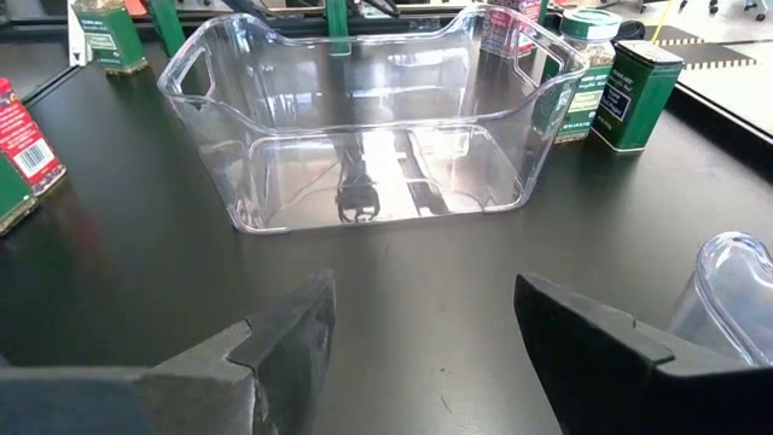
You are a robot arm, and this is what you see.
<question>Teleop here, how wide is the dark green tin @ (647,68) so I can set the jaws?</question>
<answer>About 2.0 inches</answer>
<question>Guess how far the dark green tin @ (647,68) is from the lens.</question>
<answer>About 12.7 inches</answer>
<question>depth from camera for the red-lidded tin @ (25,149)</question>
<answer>About 11.7 inches</answer>
